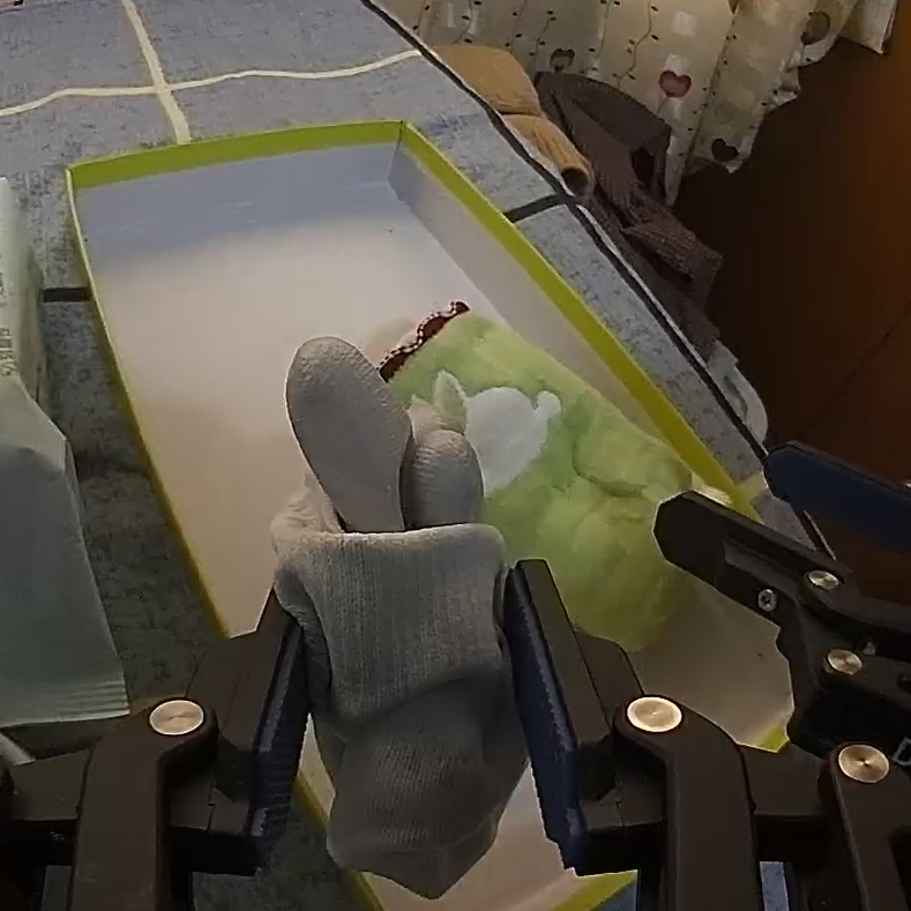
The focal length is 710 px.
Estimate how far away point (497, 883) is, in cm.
14.8
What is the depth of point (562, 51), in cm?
78.3
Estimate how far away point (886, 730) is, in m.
0.094
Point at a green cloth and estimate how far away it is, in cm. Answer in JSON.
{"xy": [581, 503], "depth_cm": 18.7}
